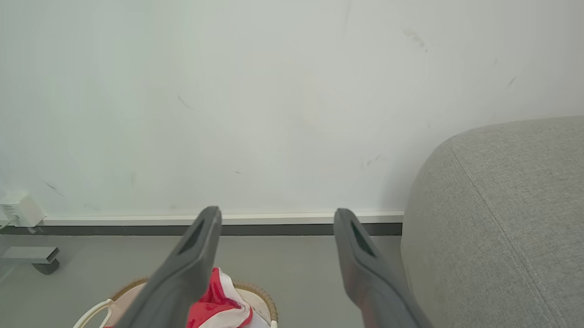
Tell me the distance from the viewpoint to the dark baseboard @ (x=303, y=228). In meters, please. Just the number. 0.725
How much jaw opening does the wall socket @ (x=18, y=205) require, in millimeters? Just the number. 115
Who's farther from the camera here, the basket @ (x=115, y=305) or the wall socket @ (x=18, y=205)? wall socket
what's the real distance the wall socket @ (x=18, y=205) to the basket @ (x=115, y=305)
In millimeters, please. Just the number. 574
